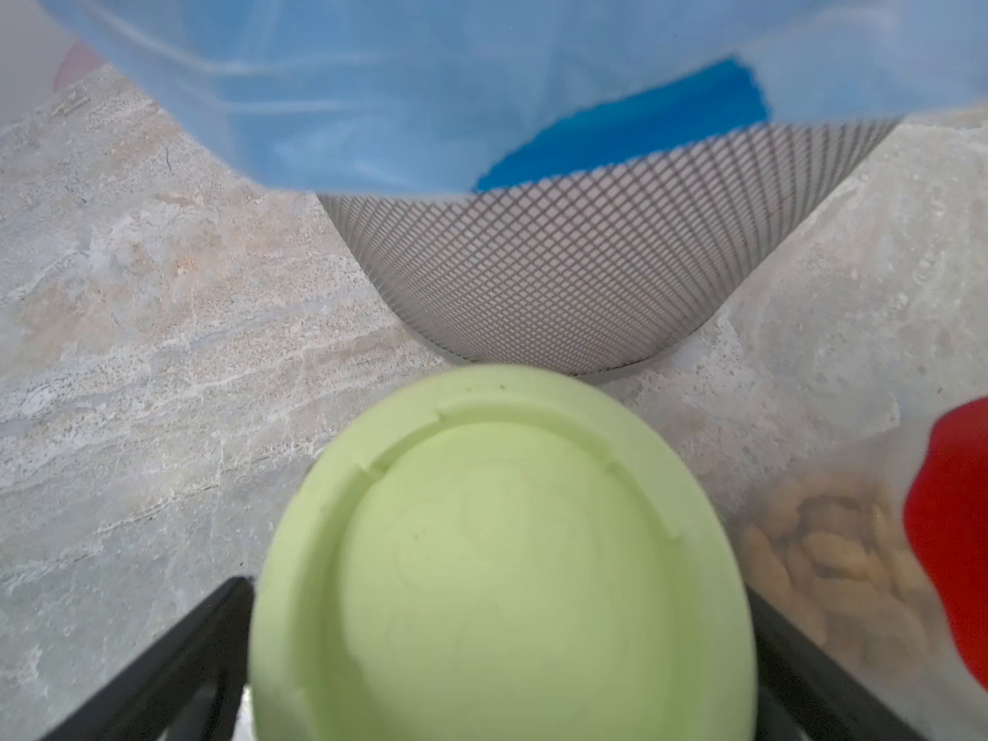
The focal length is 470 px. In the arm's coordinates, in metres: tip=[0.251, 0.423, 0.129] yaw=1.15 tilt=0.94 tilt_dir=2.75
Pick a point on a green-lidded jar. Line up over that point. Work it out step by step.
Green-lidded jar: pixel (496, 494)
Spot straight below the gripper: (493, 603)
Gap right in the picture ≈ 0.002 m
Gap up in the picture ≈ 0.016 m
Picture right, in the arm's axes = (cos(yaw), sin(yaw)) = (cos(1.15), sin(1.15)) = (0.408, 0.913)
Picture up, in the arm's axes = (-sin(yaw), cos(yaw)) = (-0.913, 0.408)
Move = gap right * picture right + gap up * picture up = 0.002 * (0.408, 0.913) + 0.016 * (-0.913, 0.408) = (-0.014, 0.008) m
Target = tip + move = (0.251, 0.423) + (-0.014, 0.008) = (0.237, 0.431) m
Distance to move = sqrt((-0.014)^2 + 0.008^2) = 0.016 m
Lined up to begin with (within 0.02 m)? 0.016 < 0.02, so yes
